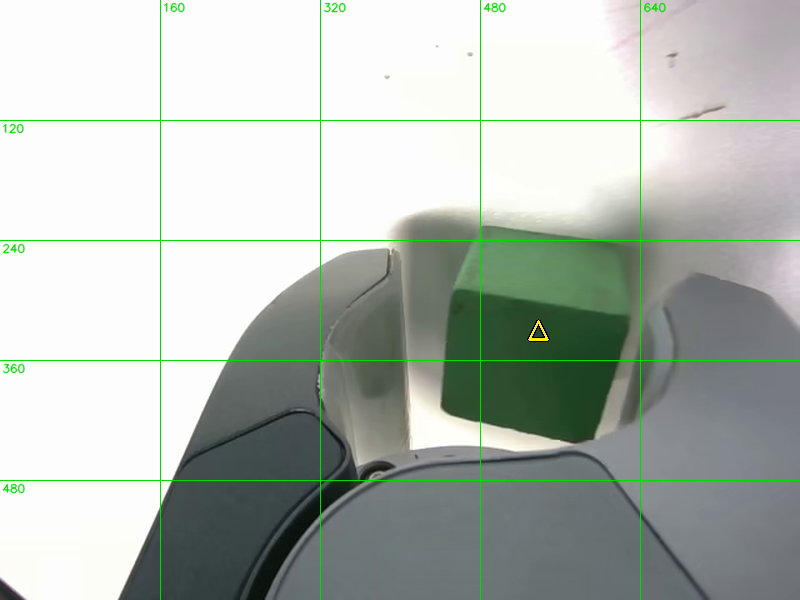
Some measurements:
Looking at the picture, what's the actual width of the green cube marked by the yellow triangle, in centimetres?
3.8
